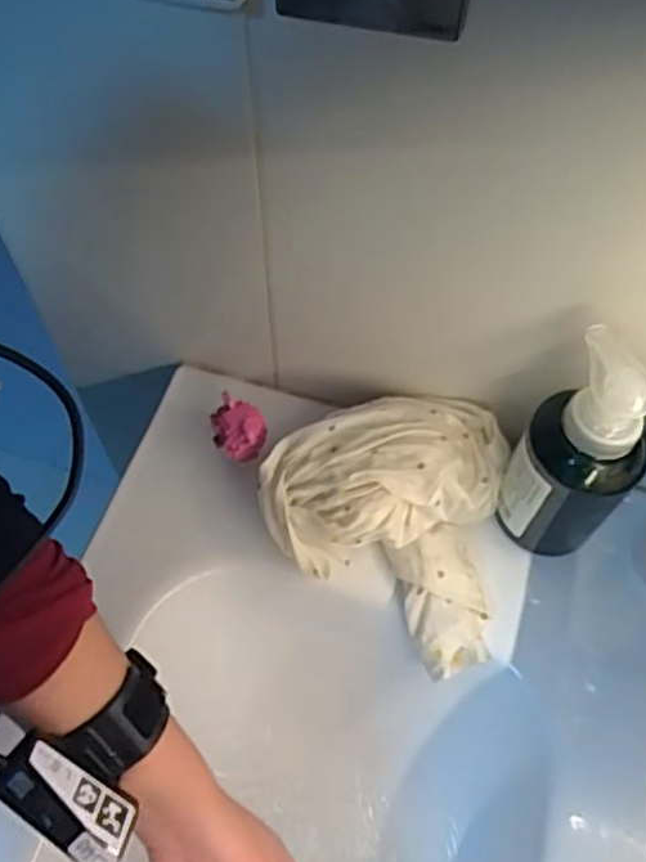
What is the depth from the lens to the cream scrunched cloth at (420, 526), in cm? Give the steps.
Edge pixels: (433, 399), (433, 677)
Physical size parallel to the image plane ≈ 19.5 cm
Size in the image = 677 − 399 = 278 px
Focal length ≈ 750 px
Distance = focal length × physical size / size in the image = 750 × 19.5 / 278 = 52.6 cm
